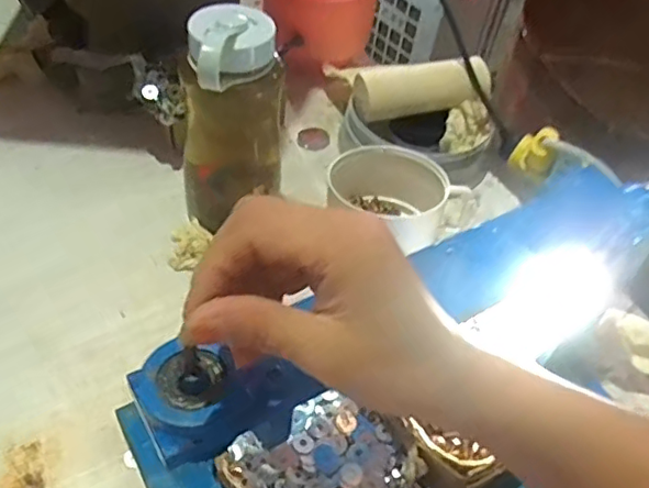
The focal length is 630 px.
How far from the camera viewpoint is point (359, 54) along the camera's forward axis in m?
0.814

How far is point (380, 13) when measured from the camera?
1845mm

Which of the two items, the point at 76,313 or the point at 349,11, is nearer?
the point at 76,313

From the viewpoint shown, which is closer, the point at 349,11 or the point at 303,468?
the point at 303,468

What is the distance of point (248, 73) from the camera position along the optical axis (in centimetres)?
49.8

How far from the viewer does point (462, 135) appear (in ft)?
2.277

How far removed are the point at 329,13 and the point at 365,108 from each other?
0.524ft

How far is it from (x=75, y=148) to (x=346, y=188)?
302 mm

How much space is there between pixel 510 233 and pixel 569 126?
28.66 inches

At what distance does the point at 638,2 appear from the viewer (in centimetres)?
151.2

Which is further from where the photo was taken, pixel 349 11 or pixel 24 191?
pixel 349 11

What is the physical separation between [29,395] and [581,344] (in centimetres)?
44.9

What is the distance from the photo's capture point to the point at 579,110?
41.53 inches

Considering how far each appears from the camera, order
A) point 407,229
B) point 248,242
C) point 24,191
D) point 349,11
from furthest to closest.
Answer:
point 349,11, point 24,191, point 407,229, point 248,242

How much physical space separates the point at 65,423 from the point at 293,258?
32.3 centimetres

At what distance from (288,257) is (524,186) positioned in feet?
1.666

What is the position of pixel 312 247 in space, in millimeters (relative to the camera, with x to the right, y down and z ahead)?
(-5, 1, 241)

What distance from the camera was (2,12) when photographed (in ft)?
2.804

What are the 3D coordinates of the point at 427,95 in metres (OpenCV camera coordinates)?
(0.110, -0.159, 0.675)

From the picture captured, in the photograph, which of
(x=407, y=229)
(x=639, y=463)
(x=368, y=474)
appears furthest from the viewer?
(x=407, y=229)

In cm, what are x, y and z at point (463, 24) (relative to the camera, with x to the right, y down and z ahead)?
(38.1, -59.9, 173.1)

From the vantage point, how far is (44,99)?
725 millimetres

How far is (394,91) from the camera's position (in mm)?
664
